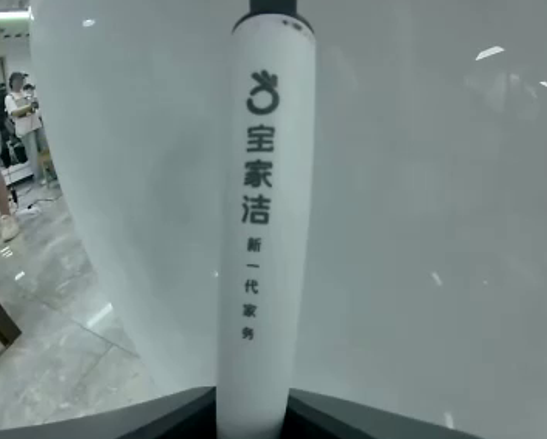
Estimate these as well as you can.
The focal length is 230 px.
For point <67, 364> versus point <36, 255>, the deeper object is point <36, 255>.
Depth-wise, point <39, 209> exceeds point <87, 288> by 0.82 meters.
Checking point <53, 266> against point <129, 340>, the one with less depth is point <129, 340>.
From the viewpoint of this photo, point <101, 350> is 0.39 meters away.
